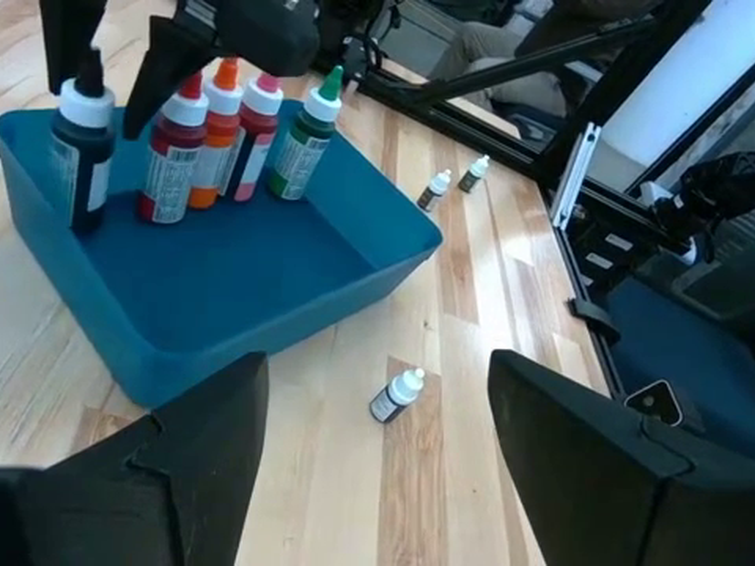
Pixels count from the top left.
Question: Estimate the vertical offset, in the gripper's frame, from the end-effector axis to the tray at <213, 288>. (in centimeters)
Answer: 7 cm down

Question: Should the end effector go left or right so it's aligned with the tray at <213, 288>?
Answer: left

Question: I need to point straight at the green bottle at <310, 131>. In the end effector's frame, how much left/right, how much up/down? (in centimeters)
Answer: 3 cm left / 3 cm up

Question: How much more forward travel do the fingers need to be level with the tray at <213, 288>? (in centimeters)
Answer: 24 cm

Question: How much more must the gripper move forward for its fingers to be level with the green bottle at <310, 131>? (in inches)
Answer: 13 in

